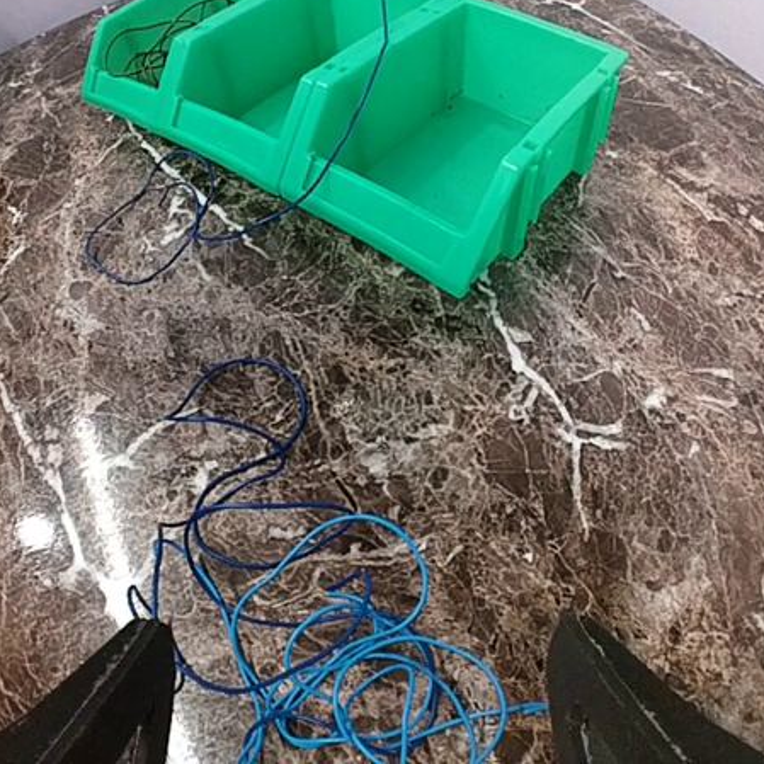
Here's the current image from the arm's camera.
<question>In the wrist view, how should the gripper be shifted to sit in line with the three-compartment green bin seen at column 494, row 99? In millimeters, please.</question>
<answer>92 mm to the right; 89 mm up</answer>
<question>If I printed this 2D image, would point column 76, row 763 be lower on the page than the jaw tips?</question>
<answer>yes</answer>
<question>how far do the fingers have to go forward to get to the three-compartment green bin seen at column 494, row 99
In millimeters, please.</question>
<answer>~348 mm</answer>
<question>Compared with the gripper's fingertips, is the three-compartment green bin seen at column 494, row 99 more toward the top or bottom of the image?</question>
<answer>top</answer>
